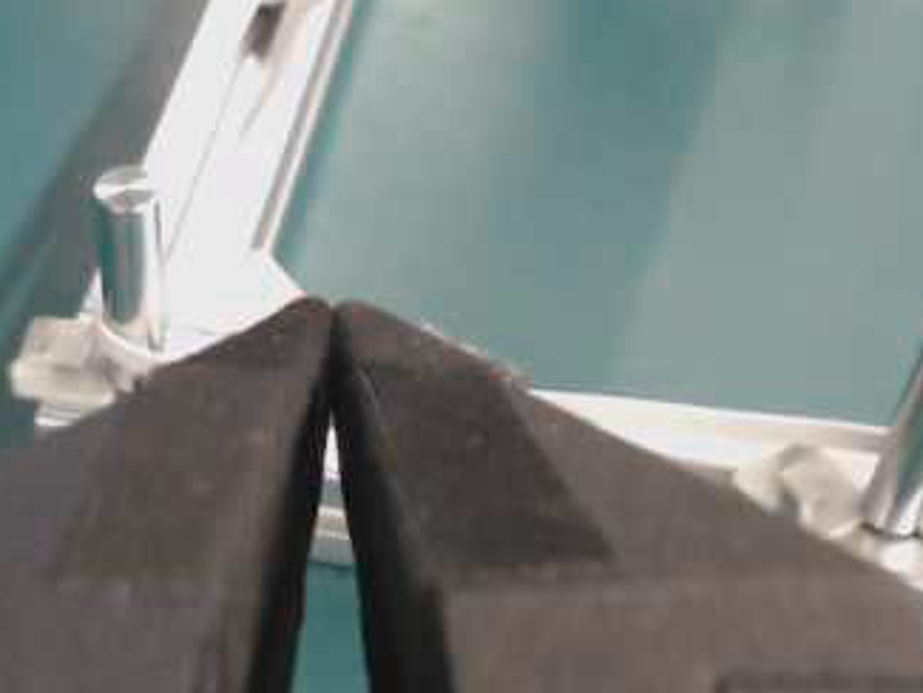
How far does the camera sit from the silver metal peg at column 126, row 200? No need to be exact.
322 mm
